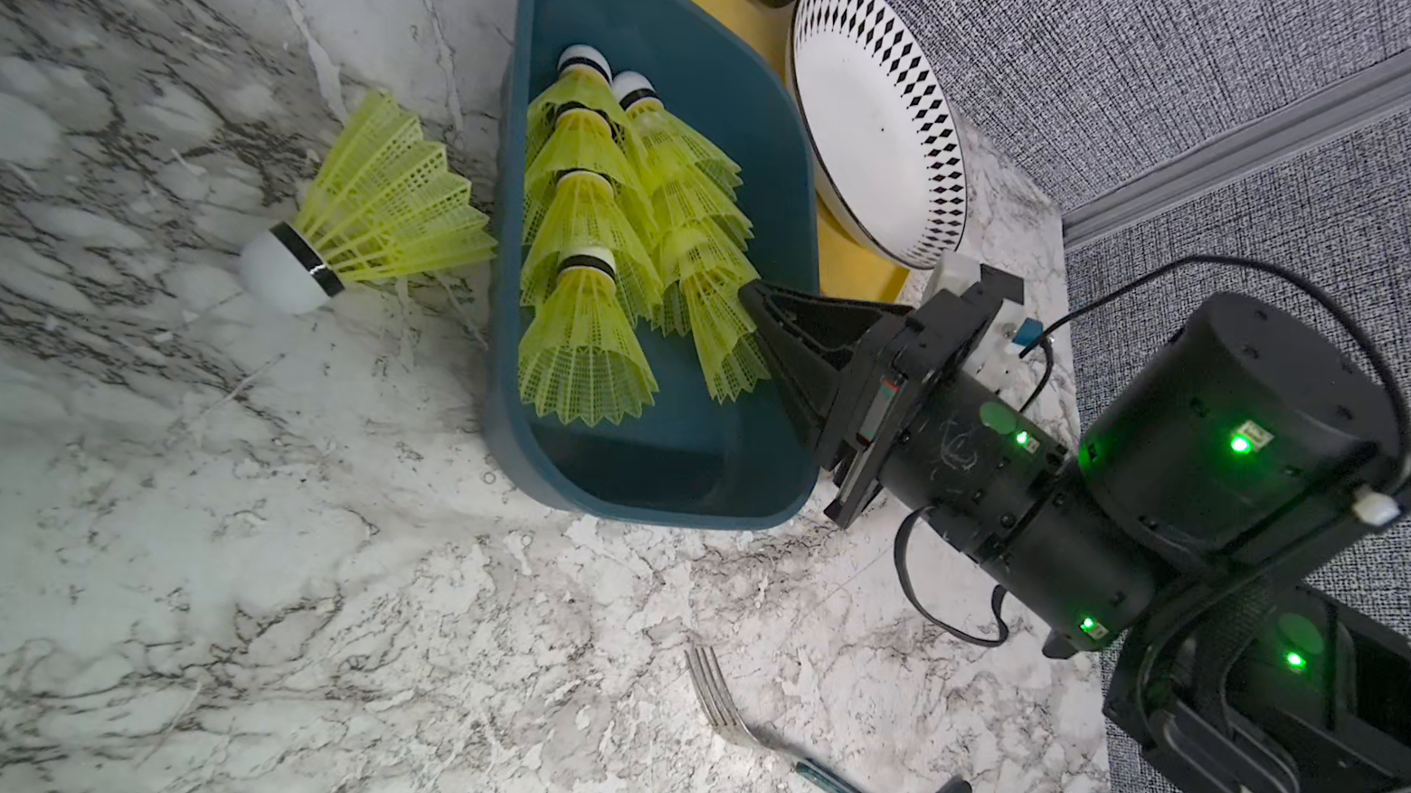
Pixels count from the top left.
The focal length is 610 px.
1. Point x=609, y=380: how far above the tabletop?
3.3 cm
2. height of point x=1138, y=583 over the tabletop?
20.9 cm
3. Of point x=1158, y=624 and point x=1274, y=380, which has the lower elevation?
Point x=1158, y=624
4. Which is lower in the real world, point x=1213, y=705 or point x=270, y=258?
Point x=270, y=258
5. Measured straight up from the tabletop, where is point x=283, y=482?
0.0 cm
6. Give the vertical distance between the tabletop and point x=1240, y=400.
24.9 cm
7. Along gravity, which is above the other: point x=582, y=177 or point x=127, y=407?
Point x=582, y=177
